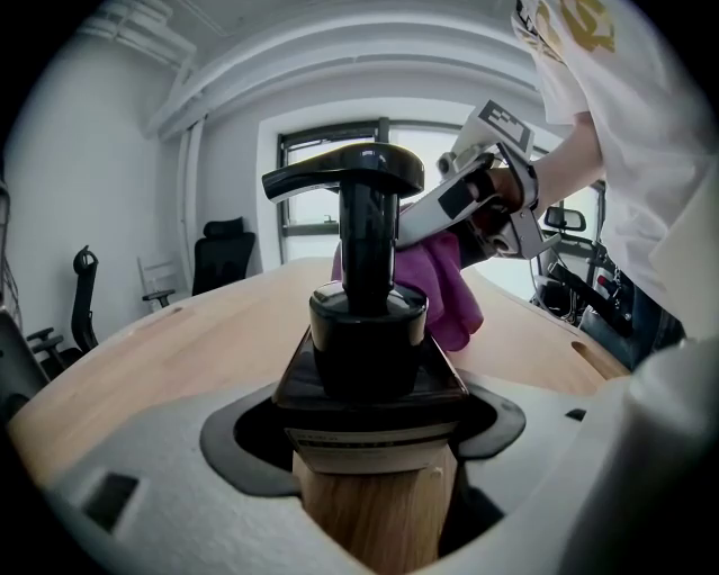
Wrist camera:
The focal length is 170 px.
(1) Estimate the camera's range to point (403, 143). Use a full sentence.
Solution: The distance between the camera and point (403, 143) comes out to 3.6 feet.
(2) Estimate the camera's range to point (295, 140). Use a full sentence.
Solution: The distance between the camera and point (295, 140) comes out to 3.8 feet.
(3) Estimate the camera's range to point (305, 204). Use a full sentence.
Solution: The distance between the camera and point (305, 204) comes out to 4.6 feet.
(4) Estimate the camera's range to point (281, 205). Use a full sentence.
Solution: The distance between the camera and point (281, 205) comes out to 4.4 feet.
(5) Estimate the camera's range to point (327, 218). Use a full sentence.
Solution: The distance between the camera and point (327, 218) comes out to 4.6 feet.
